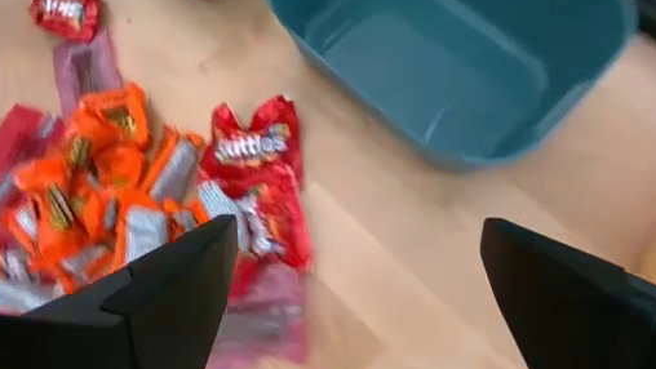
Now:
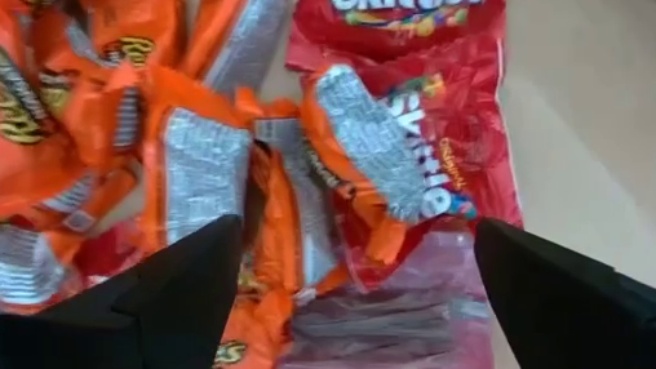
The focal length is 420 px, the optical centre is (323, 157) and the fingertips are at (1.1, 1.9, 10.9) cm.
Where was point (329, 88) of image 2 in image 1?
[205, 193]
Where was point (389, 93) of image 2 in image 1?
[242, 196]
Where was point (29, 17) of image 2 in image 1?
[70, 173]
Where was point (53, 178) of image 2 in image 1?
[71, 249]
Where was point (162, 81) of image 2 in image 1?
[128, 194]
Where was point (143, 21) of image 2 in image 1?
[124, 171]
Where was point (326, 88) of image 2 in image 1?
[203, 193]
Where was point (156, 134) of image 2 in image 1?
[123, 219]
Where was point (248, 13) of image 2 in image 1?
[173, 163]
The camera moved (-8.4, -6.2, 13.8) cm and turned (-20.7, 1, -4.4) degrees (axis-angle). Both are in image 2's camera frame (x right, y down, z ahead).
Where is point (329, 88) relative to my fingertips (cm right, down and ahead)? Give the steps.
Same point in image 1: (205, 193)
Lens distortion: small
Without the rotation = (205, 193) rotated by (20.7, -1, 4.4) degrees = (196, 28)
Shift in x = 196 - 329 = -133 px
Pixels from centre = 196 - 323 = -127 px
Depth = (focal length * move right - pixels from centre * move ahead) / shift = (420 * (-8.4) - (-127) * 13.8) / (-133) = (-3528 - (-1752.6)) / (-133) = -1775.4 / (-133) = 13.3 cm
Right of the camera = (x - centre x) * depth / focal length = (329 - 323) * 13.3 / 420 = 0.2 cm
Down from the camera = (y - centre y) * depth / focal length = (88 - 157) * 13.3 / 420 = -2.2 cm
Offset = (right, down, depth) - fingertips = (0.2, -2.2, 13.3) - (1.1, 1.9, 10.9) = (-0.9, -4.1, 2.4) cm
Would the fingertips close on that exact spot? no
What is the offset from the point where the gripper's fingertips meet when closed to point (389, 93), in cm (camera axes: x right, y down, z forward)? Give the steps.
Same point in image 1: (242, 196)
Lens distortion: small
Without the rotation = (242, 196) rotated by (20.7, -1, 4.4) degrees = (234, 34)
Shift in x = 234 - 389 = -155 px
Pixels from centre = 234 - 323 = -89 px
Depth = (focal length * move right - pixels from centre * move ahead) / shift = (420 * (-8.4) - (-89) * 13.8) / (-155) = (-3528 - (-1228.2)) / (-155) = -2299.8 / (-155) = 14.8 cm
Right of the camera = (x - centre x) * depth / focal length = (389 - 323) * 14.8 / 420 = 2.3 cm
Down from the camera = (y - centre y) * depth / focal length = (93 - 157) * 14.8 / 420 = -2.3 cm
Offset = (right, down, depth) - fingertips = (2.3, -2.3, 14.8) - (1.1, 1.9, 10.9) = (1.2, -4.2, 3.9) cm
Would the fingertips close on that exact spot? no
